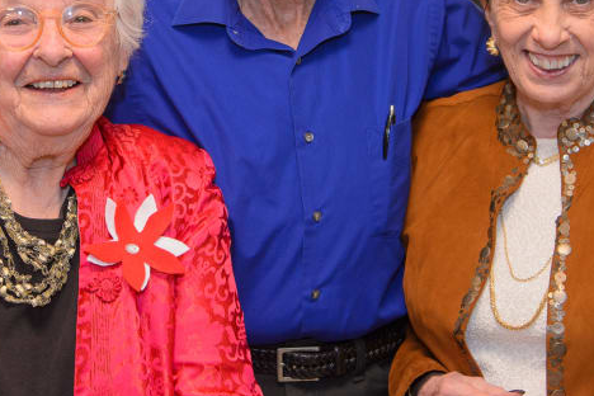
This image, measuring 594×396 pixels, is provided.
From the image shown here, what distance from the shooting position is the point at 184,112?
187cm

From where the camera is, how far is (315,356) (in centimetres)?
190

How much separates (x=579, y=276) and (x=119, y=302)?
678 millimetres

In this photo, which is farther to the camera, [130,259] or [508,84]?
[508,84]

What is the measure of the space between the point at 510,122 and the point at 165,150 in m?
0.57

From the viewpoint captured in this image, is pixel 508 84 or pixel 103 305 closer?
pixel 103 305

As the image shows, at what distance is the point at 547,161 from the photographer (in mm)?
1811

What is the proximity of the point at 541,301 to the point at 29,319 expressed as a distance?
2.47ft

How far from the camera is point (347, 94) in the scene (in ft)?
6.32

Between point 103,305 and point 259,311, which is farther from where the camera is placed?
point 259,311

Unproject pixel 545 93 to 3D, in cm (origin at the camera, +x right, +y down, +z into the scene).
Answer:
(38, -16, 173)

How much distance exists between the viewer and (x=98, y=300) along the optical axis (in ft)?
5.16

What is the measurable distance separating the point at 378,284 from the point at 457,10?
21.1 inches

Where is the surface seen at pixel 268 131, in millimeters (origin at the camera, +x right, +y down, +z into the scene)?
(-47, -110, 1880)

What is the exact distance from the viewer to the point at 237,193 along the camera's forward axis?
73.3 inches

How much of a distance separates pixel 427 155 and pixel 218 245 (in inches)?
18.3

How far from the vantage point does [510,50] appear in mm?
1758

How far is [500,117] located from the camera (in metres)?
1.89

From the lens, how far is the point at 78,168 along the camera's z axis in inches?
65.1

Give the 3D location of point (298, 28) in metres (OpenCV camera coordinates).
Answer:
(0.00, -0.29, 1.97)
